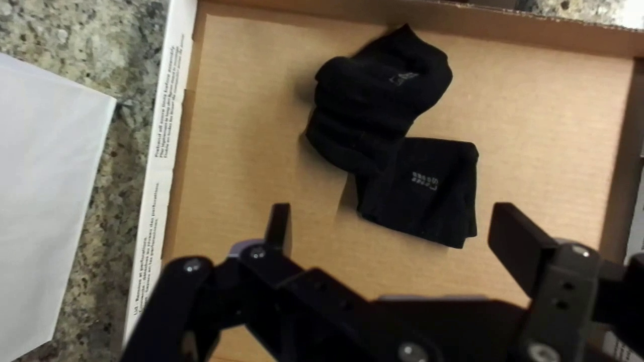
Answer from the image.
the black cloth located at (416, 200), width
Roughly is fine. 10 cm.
